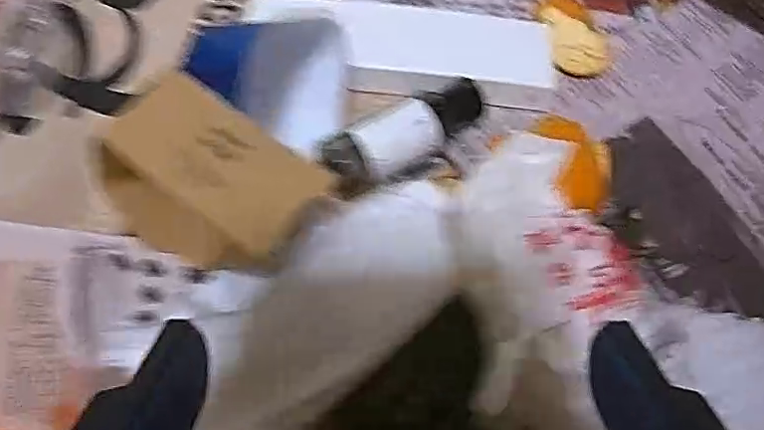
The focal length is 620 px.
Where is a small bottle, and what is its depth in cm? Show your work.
Pixel: (382, 147)
Opposite edges: (391, 108), (419, 163)
Size in the image = sqrt((419 - 391)**2 + (163 - 108)**2) = 62 px
Physical size ~ 2.6 cm
Distance from the camera = focal length * physical size / size in the image = 620 * 2.6 / 62 = 26.0 cm
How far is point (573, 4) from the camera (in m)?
0.361
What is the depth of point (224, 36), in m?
0.227
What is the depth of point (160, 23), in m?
0.324
